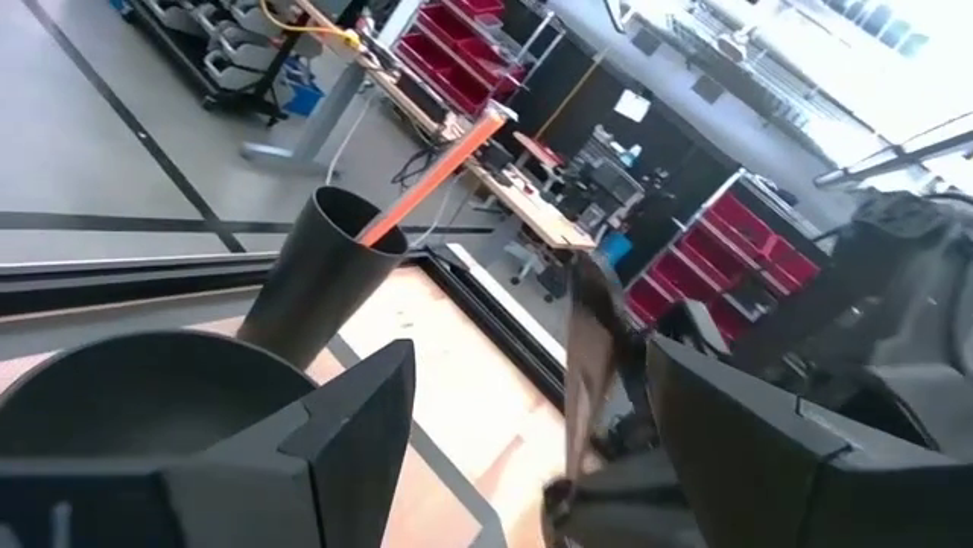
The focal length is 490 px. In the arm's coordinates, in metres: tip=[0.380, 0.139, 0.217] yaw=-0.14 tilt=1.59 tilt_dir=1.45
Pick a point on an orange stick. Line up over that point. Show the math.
Orange stick: at (434, 174)
Going straight down, the gripper lands: below the image
Offset right in the image ≈ -0.046 m
Offset up in the image ≈ 0.171 m
Image right, in the arm's axes = (cos(yaw), sin(yaw)) = (cos(-0.14), sin(-0.14)) = (0.990, -0.140)
Image up, in the arm's axes = (-sin(yaw), cos(yaw)) = (0.140, 0.990)
Move = offset right × image right + offset up × image up = -0.046 × (0.990, -0.140) + 0.171 × (0.140, 0.990) = (-0.022, 0.176) m
Goal = tip + move = (0.380, 0.139) + (-0.022, 0.176) = (0.358, 0.315) m
Length of the move = √((-0.022)² + 0.176²) = 0.177 m
Already lined up (within 0.02 m)? 0.177 ≥ 0.02, so no
